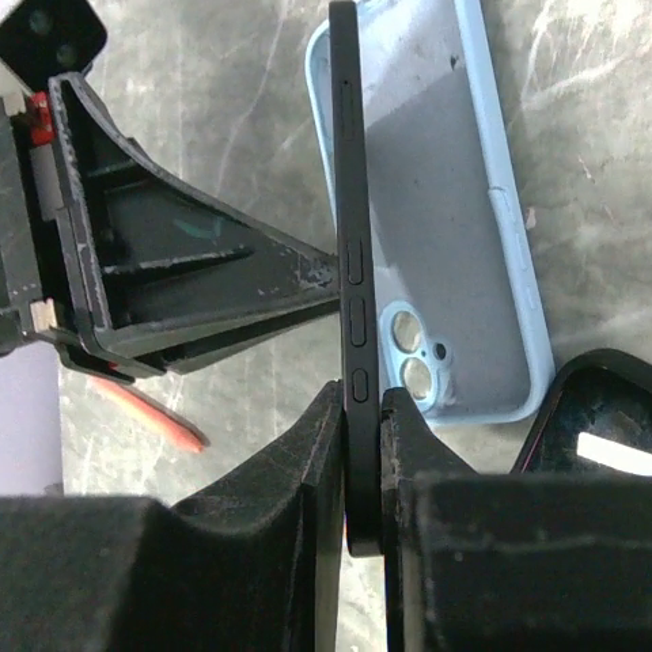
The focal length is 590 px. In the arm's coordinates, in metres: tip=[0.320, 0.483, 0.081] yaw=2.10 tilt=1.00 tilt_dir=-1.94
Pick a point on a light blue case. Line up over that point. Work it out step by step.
Light blue case: pixel (473, 367)
Where the gripper would land: (512, 359)
Offset right in the picture ≈ -0.016 m
Offset up in the picture ≈ -0.005 m
Picture right, in the arm's axes = (cos(yaw), sin(yaw)) = (cos(2.10), sin(2.10)) = (-0.505, 0.863)
Picture up, in the arm's axes = (-sin(yaw), cos(yaw)) = (-0.863, -0.505)
Move = offset right · picture right + offset up · picture up = -0.016 · (-0.505, 0.863) + (-0.005) · (-0.863, -0.505) = (0.012, -0.011) m
New position = tip + move = (0.320, 0.483) + (0.012, -0.011) = (0.332, 0.472) m
Length of the move = √(0.012² + (-0.011)²) = 0.016 m
Lined up to begin with (within 0.02 m)? 0.016 < 0.02, so yes
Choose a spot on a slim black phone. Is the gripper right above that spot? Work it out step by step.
Slim black phone: pixel (352, 209)
Where the gripper would land: (512, 359)
Offset right in the picture ≈ 0.005 m (measured parallel to the ground, though from here the point appears left of the landing spot)
Offset up in the picture ≈ 0.046 m
Picture right, in the arm's axes = (cos(yaw), sin(yaw)) = (cos(2.10), sin(2.10)) = (-0.505, 0.863)
Picture up, in the arm's axes = (-sin(yaw), cos(yaw)) = (-0.863, -0.505)
Move = offset right · picture right + offset up · picture up = 0.005 · (-0.505, 0.863) + 0.046 · (-0.863, -0.505) = (-0.042, -0.019) m
New position = tip + move = (0.320, 0.483) + (-0.042, -0.019) = (0.278, 0.464) m
Length of the move = √((-0.042)² + (-0.019)²) = 0.046 m
Lined up (within 0.02 m)? 0.046 ≥ 0.02, so no
